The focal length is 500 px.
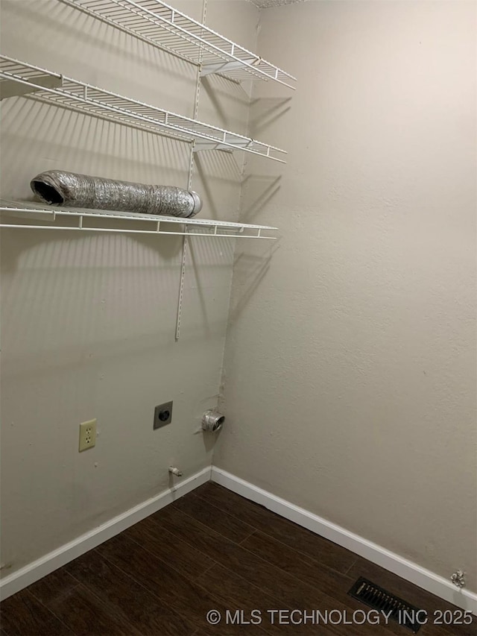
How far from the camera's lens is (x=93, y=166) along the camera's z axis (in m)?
1.51

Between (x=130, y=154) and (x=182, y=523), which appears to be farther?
(x=182, y=523)

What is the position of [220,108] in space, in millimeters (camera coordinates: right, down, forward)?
(-68, -814, 1941)

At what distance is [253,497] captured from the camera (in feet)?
7.16

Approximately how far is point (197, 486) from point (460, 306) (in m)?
1.35

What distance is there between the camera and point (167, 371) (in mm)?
1964

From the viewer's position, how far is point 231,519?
204cm

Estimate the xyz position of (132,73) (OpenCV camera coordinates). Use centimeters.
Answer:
(-33, -77, 157)

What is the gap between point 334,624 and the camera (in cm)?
158

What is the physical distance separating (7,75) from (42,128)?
1.18ft

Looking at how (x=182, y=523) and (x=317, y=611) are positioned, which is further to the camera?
(x=182, y=523)

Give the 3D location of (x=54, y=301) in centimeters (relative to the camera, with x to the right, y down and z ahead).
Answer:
(-55, -5, 148)

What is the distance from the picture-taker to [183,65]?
1751 millimetres

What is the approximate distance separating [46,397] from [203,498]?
94 centimetres

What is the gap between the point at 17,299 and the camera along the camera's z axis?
4.56 feet

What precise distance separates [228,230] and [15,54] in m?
1.05

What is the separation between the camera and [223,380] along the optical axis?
2.26 meters

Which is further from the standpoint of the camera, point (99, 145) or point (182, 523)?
point (182, 523)

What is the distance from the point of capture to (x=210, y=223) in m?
1.68

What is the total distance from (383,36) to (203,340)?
1305 millimetres

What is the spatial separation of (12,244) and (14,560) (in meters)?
0.96
